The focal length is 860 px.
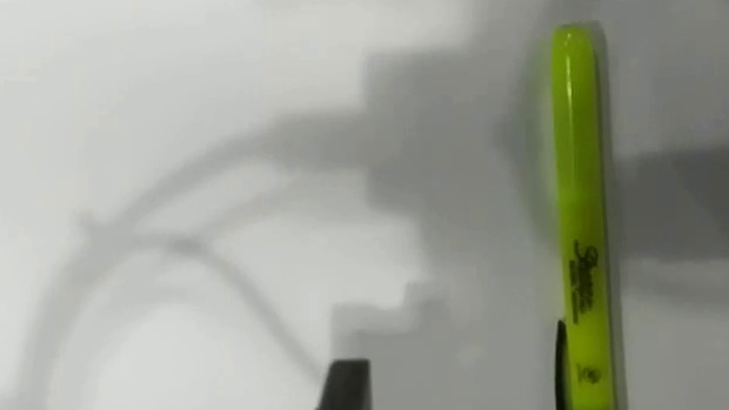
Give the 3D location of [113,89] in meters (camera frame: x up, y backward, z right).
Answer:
(0.031, -0.247, -0.068)

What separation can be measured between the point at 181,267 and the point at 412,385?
77 millimetres

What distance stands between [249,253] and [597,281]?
101 mm

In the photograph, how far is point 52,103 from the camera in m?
0.249

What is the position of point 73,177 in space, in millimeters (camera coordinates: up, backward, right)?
(7, -253, -81)

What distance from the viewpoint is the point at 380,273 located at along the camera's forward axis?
25.3 cm

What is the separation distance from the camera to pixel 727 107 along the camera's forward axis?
0.778ft

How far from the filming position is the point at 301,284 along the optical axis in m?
0.255

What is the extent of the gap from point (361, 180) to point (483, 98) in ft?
0.135

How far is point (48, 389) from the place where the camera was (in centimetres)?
26.7

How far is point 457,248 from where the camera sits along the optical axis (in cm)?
25.0

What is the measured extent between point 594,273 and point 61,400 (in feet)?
0.541

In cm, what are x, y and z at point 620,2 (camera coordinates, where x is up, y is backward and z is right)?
(5.4, -23.4, 6.9)

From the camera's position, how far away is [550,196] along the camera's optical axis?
0.806ft

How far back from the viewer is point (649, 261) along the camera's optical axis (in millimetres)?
247

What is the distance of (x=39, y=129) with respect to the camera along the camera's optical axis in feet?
0.823

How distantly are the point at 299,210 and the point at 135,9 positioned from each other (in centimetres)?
6.8

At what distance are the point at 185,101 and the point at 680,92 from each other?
0.449ft
